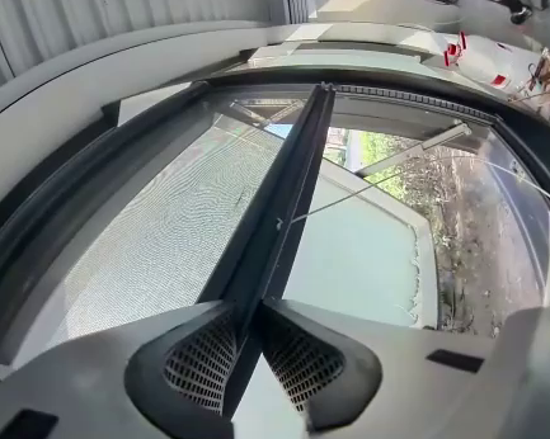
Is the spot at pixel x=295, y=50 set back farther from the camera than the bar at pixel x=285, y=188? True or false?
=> True
